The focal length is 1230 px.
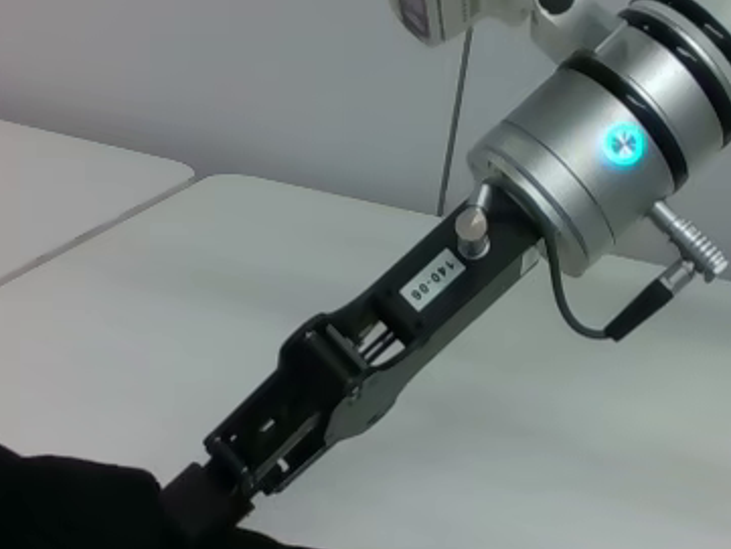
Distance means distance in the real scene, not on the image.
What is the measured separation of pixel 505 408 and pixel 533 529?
0.103 metres

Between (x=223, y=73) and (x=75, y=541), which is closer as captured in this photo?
(x=75, y=541)

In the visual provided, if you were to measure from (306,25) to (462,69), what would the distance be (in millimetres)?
111

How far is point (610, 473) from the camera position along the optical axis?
52.4 cm

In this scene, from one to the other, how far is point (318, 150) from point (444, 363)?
0.302 meters

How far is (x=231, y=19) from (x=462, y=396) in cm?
39.0

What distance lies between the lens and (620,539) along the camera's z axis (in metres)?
0.476

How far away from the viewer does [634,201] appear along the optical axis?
401 mm

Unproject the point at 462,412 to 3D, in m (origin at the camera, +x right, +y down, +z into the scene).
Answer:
(0.044, 0.063, 0.559)

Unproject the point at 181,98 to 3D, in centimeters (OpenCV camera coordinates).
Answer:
(-13.1, -12.6, 88.5)

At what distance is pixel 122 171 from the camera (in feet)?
2.711

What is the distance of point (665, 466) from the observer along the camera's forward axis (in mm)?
537

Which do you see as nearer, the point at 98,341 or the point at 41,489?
the point at 41,489

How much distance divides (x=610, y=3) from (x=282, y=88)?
23.1 cm

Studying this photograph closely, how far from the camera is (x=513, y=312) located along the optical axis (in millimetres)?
682

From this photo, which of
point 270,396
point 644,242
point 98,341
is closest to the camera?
point 270,396

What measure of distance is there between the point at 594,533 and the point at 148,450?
178 mm

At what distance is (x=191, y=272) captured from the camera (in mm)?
674

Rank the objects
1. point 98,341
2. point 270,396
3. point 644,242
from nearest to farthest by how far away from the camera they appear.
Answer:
point 270,396, point 98,341, point 644,242

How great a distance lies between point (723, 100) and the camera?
401 mm

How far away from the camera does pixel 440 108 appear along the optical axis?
0.837 meters

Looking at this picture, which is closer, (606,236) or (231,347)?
(606,236)

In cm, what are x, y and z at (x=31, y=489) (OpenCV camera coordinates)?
(-11.8, 7.6, 43.9)
